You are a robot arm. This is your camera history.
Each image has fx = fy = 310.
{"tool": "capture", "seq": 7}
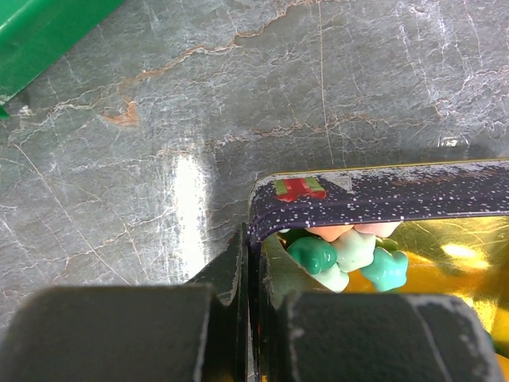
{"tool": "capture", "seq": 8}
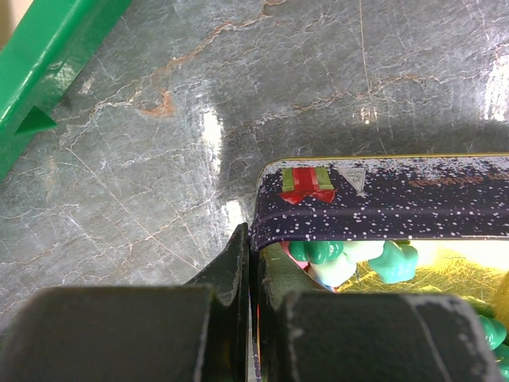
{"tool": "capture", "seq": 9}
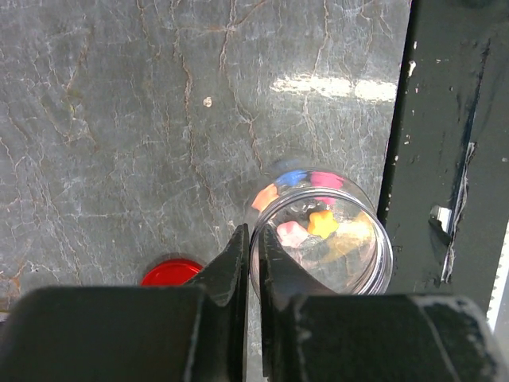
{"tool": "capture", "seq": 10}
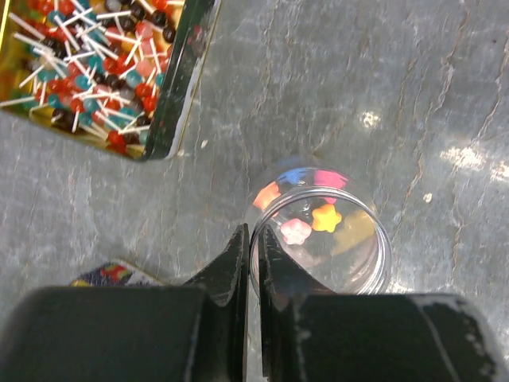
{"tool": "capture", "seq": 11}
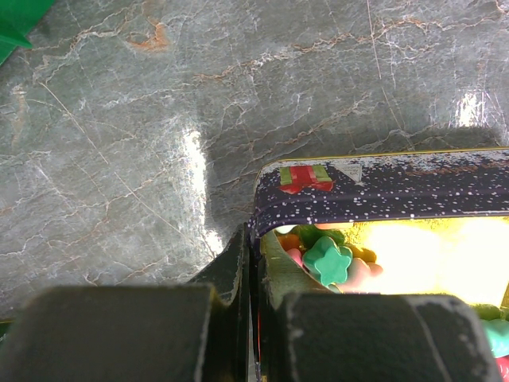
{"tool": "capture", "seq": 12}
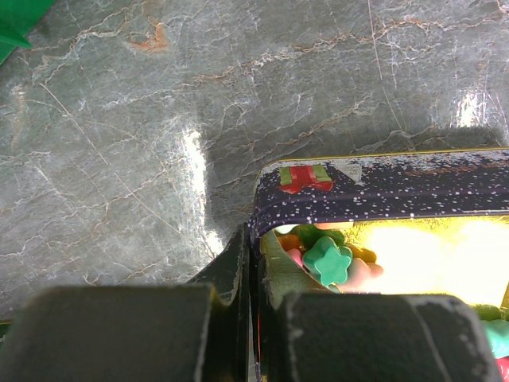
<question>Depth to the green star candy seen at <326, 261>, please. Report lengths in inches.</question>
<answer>6.1 inches.</answer>
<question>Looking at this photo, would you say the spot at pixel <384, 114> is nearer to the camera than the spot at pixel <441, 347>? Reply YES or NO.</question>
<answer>NO.</answer>
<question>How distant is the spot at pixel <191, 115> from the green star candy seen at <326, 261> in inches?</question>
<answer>3.9 inches.</answer>
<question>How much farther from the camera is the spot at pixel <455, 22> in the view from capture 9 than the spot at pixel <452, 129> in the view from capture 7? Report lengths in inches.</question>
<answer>2.7 inches.</answer>
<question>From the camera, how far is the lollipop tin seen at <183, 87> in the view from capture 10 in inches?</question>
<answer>10.5 inches.</answer>
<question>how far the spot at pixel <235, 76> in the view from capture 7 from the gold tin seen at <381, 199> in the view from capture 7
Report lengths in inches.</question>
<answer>3.9 inches.</answer>
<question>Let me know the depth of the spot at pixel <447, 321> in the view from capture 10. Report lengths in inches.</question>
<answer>1.2 inches.</answer>
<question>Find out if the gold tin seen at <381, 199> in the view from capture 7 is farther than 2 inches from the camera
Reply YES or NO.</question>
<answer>YES.</answer>
